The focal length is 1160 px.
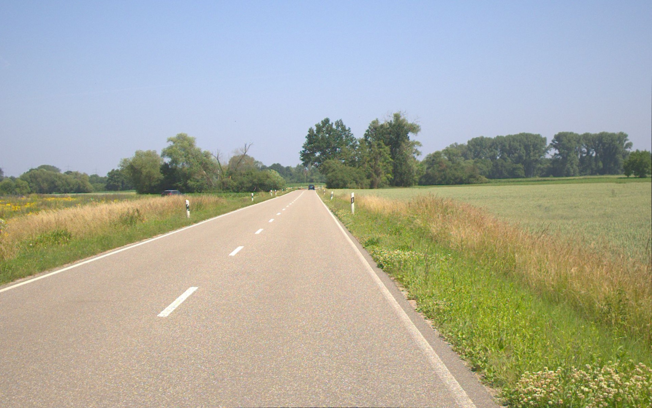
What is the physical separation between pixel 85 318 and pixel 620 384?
24.3 ft

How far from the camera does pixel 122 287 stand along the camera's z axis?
694 inches

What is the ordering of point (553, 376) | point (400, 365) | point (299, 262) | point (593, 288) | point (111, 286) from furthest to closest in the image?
1. point (299, 262)
2. point (111, 286)
3. point (593, 288)
4. point (400, 365)
5. point (553, 376)

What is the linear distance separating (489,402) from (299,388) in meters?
1.48

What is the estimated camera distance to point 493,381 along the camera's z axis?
29.9 ft

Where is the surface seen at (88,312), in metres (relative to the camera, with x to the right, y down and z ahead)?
(-2.88, 1.37, 14.22)

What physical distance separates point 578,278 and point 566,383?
8.39 meters

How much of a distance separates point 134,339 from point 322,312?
122 inches

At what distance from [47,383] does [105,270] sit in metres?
12.3

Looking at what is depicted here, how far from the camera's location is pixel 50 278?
19.6m

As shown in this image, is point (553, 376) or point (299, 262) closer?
point (553, 376)

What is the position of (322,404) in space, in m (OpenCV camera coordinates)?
(-0.01, 1.42, 8.12)

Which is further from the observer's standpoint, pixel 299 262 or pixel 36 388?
pixel 299 262

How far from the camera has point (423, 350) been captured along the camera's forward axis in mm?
10828

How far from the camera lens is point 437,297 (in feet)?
48.8

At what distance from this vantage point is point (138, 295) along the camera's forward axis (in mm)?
16308

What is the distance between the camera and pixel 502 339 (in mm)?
10047

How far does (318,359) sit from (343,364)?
405 mm

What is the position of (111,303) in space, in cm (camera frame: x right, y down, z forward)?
(-278, 135, 1522)

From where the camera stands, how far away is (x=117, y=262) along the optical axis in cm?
2357

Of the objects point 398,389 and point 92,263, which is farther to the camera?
point 92,263

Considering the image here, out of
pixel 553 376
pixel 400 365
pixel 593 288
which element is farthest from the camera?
pixel 593 288

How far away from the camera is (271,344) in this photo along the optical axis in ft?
37.0
